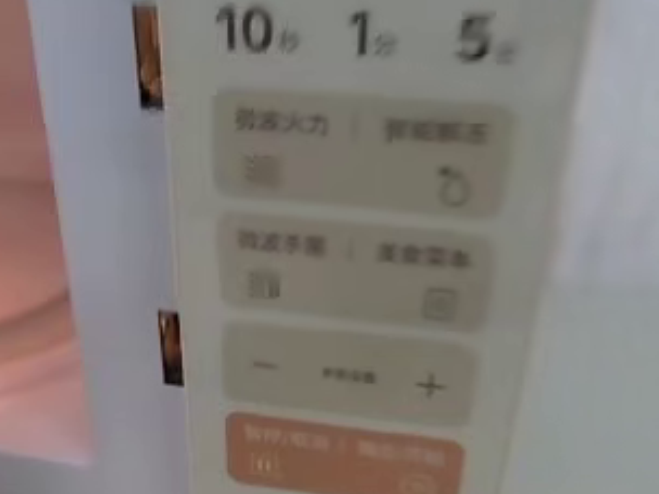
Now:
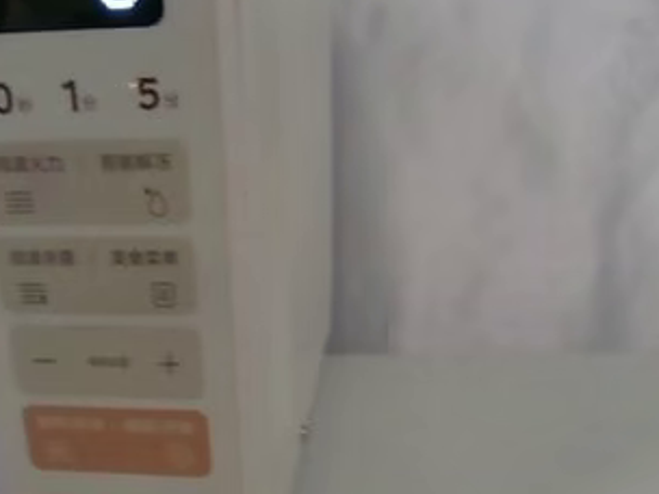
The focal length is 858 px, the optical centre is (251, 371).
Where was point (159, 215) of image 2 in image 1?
[454, 204]
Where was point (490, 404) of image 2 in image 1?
out of view
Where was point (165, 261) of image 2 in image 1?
[452, 262]
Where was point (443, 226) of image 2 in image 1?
[628, 139]
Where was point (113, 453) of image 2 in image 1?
[334, 476]
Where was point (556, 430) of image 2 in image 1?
out of view
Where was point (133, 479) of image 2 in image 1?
out of view
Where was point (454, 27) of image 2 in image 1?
out of view
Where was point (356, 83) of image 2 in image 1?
out of view
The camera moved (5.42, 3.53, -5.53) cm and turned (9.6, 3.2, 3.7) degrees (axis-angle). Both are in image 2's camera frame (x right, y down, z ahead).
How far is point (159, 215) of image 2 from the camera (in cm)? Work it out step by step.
In image 1: (454, 204)
Lens distortion: small
Corrected for the turn = (454, 204) rotated by (-9.6, -3.2, -3.7) degrees = (394, 340)
Disparity in x = 394 - 159 = 235 px
Pixels from centre = 394 - 251 = 143 px
Depth = (focal length × move right - pixels from centre × move ahead) / disparity = (858 × 5.42 - 143 × (-5.53)) / 235 = (4650.36 - (-790.79)) / 235 = 5441.15 / 235 = 23.2 cm
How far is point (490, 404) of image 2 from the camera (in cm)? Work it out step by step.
In image 1: out of view, so can't triangulate
Depth by eye ≈ 46.5 cm
